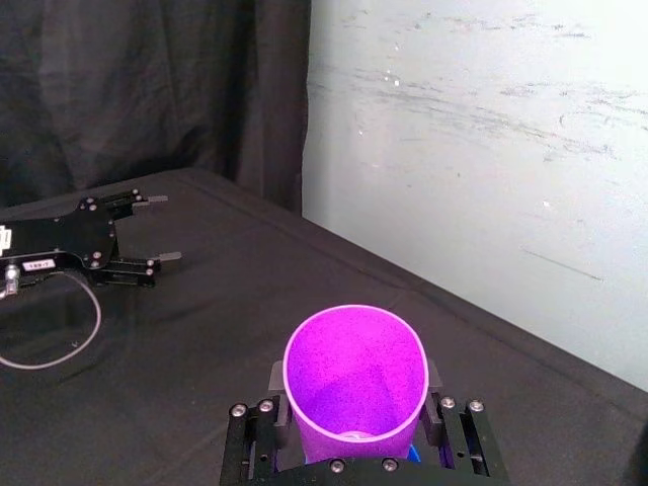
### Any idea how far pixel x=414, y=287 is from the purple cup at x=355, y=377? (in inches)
12.5 in

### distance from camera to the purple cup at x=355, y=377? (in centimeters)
18.7 cm

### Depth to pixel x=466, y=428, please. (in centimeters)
15.0 cm

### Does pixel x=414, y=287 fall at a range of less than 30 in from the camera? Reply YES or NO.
YES

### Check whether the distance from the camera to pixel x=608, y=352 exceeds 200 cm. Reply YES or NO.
NO

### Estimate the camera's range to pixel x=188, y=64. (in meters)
0.707 m

